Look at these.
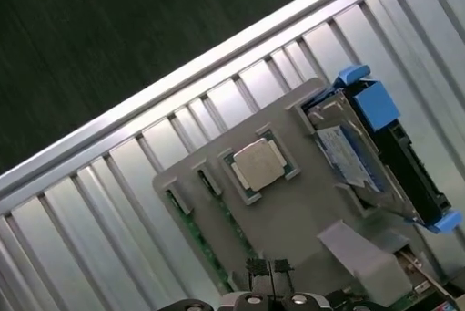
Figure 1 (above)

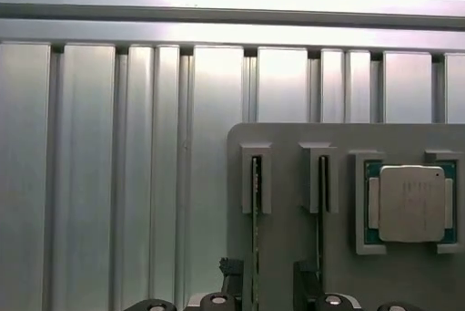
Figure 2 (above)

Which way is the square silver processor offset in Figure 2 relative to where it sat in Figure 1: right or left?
Right

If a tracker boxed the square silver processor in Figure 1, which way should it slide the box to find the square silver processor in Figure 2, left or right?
Right

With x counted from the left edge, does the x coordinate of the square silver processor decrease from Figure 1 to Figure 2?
No

